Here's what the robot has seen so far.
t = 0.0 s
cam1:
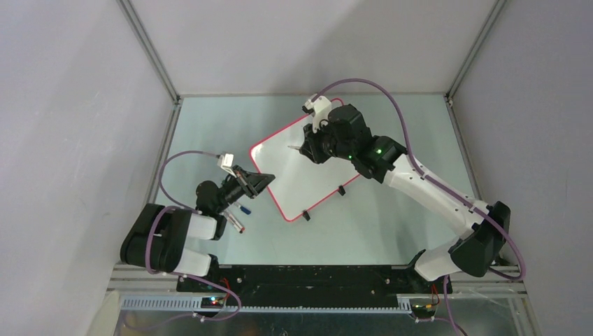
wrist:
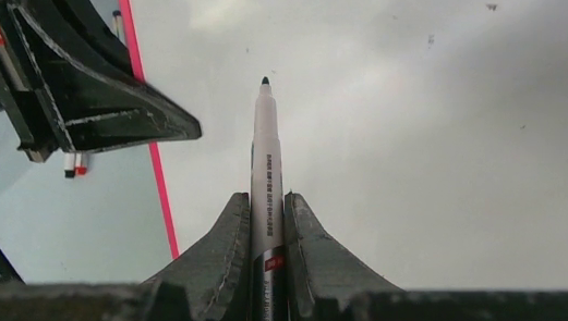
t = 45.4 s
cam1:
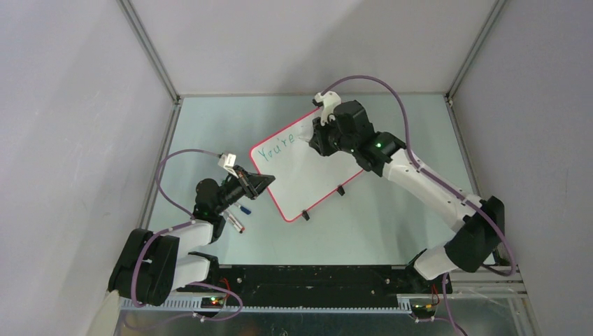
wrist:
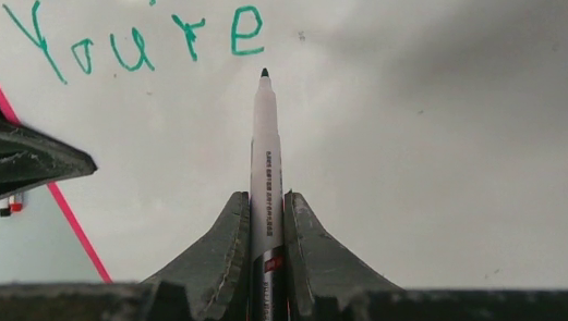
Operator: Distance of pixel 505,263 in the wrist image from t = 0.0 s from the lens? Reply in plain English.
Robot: 0.302 meters.
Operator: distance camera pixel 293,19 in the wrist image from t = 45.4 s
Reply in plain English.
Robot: It's 0.201 meters away.
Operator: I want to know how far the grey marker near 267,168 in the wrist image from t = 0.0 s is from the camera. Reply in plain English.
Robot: Approximately 0.144 meters.
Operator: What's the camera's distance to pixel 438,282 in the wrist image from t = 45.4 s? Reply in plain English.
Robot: Close to 0.299 meters.
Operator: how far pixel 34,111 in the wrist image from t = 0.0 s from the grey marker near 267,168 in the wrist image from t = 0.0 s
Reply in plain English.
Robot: About 0.197 meters.
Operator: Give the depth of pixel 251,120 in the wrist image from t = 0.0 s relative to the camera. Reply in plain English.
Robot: It's about 0.281 meters away.
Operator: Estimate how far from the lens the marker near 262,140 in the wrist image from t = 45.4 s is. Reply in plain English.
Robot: It's about 0.157 meters away.
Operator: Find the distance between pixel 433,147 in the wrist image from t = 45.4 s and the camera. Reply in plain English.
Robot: Around 0.234 meters.
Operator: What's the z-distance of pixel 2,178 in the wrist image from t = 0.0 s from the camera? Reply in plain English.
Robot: Depth: 0.463 meters.
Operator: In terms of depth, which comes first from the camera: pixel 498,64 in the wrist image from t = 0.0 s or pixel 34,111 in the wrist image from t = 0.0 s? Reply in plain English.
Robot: Going with pixel 498,64 in the wrist image from t = 0.0 s.
